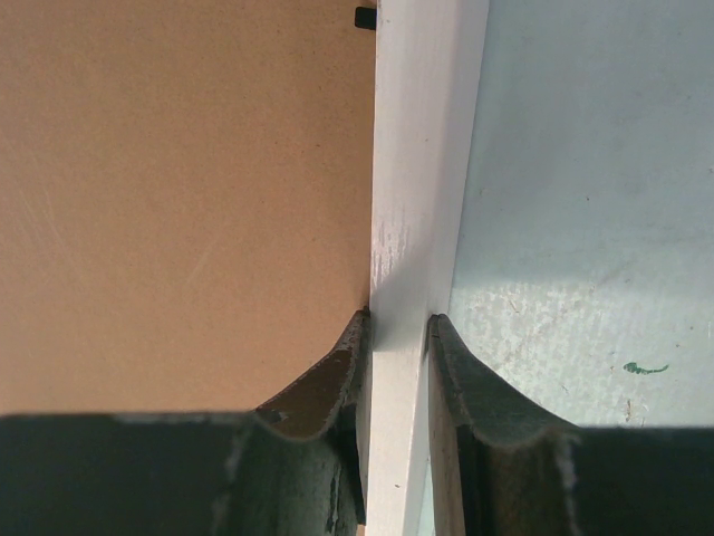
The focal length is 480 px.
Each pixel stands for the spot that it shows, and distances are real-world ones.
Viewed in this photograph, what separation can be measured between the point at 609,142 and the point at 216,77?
0.114 meters

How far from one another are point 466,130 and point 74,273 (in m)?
0.198

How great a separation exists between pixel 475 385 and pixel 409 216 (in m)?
0.070

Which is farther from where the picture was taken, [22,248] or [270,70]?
[22,248]

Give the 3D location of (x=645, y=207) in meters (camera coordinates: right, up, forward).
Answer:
(0.076, 0.016, 0.119)

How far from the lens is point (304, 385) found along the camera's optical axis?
9.0cm

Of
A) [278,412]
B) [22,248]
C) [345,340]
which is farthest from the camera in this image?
[22,248]

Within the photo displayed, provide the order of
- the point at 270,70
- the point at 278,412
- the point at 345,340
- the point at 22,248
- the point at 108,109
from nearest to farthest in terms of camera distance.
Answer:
the point at 278,412, the point at 345,340, the point at 270,70, the point at 108,109, the point at 22,248

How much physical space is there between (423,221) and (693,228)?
2.88 inches

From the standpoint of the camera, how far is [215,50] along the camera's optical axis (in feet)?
0.474

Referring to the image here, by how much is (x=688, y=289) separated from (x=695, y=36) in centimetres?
6.5

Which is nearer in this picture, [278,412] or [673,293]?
[278,412]

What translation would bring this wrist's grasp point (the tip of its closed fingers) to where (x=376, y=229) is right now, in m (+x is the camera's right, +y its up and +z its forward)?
(-0.008, 0.029, 0.004)

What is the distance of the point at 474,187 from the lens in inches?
5.43

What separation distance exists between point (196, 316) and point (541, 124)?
0.160 m

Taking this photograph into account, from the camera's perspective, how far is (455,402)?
0.260 feet

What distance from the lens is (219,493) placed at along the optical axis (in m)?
0.031

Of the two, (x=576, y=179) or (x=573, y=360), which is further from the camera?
(x=573, y=360)

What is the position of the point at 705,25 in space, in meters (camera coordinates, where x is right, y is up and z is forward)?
(0.075, 0.052, 0.095)

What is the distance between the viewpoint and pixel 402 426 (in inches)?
7.02

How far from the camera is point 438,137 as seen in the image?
131 millimetres

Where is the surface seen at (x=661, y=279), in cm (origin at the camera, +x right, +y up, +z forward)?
(8.5, -0.3, 12.6)

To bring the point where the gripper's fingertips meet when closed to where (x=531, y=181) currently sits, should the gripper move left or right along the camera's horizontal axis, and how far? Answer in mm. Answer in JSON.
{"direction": "right", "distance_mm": 35}

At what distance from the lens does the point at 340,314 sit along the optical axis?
17.8 centimetres

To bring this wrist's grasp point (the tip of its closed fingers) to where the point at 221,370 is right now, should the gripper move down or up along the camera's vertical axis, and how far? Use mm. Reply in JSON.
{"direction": "down", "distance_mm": 30}

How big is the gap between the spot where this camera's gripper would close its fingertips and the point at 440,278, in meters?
0.019

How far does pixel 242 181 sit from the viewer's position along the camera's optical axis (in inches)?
6.61
